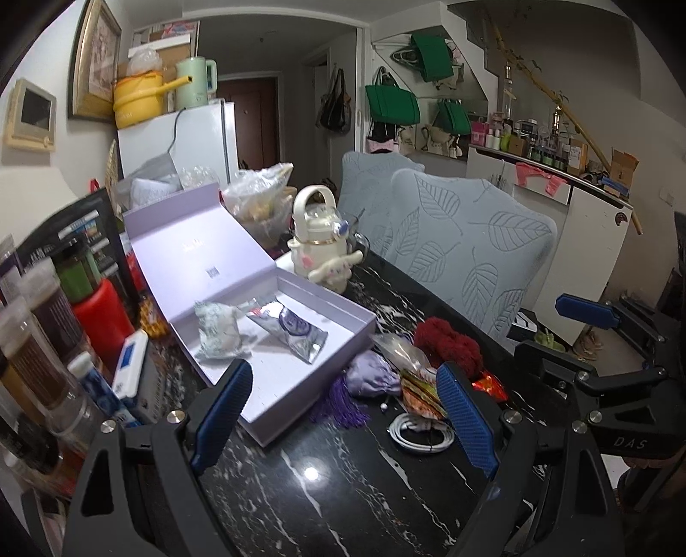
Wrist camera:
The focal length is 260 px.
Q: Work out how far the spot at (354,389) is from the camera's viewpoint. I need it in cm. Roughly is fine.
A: approximately 31 centimeters
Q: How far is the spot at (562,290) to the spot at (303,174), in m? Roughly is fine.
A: approximately 3.17 meters
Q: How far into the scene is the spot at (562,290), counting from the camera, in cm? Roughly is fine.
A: approximately 118 centimeters
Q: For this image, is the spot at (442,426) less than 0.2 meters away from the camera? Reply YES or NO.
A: NO
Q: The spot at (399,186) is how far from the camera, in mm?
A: approximately 638 millimeters
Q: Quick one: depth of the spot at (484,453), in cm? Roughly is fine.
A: approximately 6 centimeters
